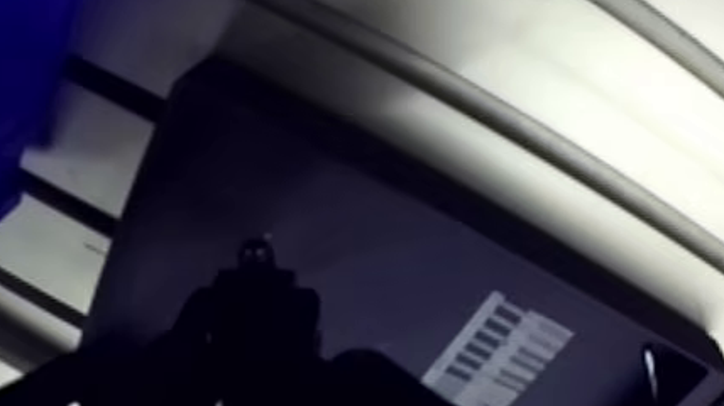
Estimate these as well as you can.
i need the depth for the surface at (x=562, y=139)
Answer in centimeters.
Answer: 20.1 centimeters
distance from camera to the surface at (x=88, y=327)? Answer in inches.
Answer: 8.2 inches
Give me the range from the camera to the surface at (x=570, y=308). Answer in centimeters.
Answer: 21.3 centimeters
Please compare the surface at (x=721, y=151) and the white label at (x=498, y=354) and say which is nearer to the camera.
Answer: the surface at (x=721, y=151)
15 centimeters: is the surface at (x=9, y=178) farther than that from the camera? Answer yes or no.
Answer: yes
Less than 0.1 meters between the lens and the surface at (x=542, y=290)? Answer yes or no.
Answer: no
